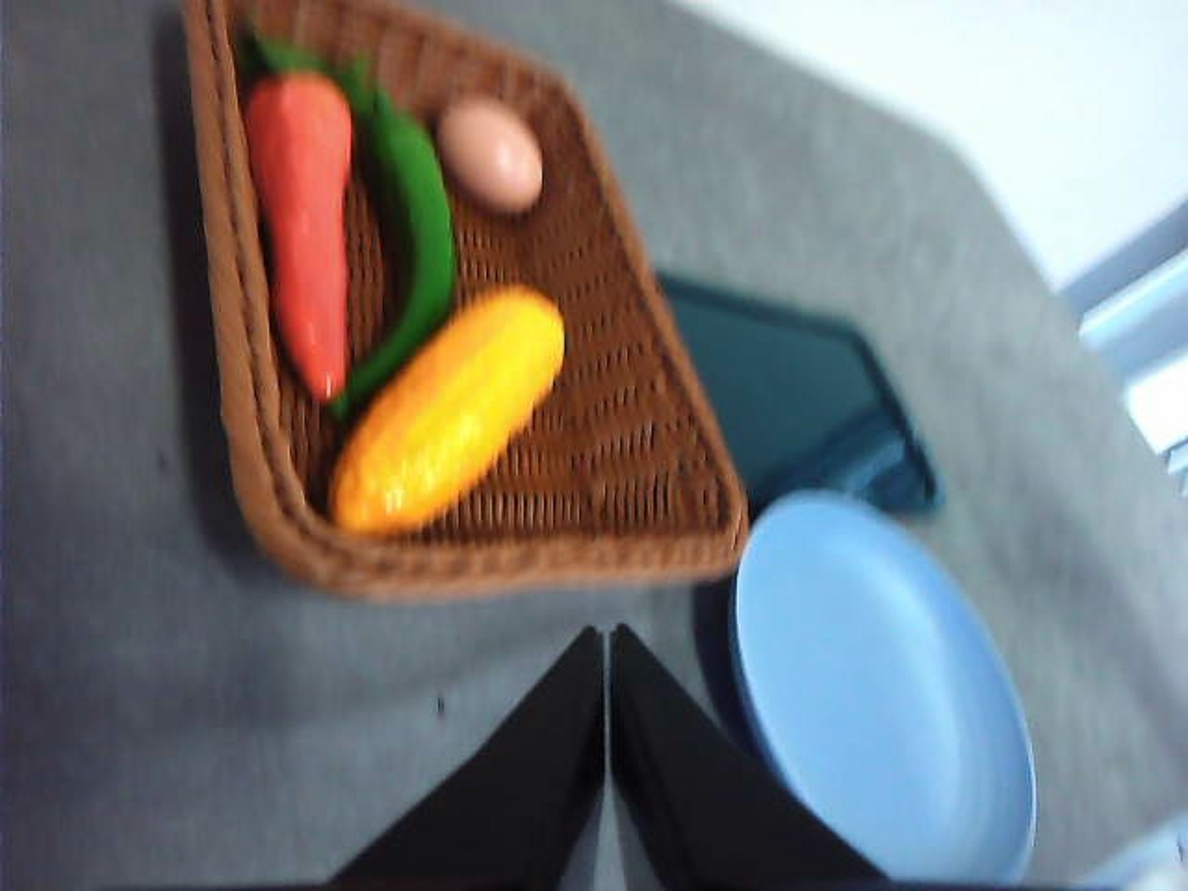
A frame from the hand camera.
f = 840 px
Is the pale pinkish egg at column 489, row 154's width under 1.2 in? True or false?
false
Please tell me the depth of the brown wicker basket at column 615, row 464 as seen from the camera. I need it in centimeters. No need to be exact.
The camera is 37 cm from the brown wicker basket at column 615, row 464.
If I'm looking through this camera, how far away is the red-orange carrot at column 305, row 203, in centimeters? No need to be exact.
Depth: 32 cm.
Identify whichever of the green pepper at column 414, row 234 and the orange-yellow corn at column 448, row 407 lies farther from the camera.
The green pepper is the farther one.
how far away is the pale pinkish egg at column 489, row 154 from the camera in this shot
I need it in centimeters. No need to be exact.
Close to 41 cm.
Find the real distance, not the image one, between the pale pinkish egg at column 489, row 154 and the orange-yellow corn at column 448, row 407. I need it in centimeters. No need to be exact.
That's roughly 18 cm.
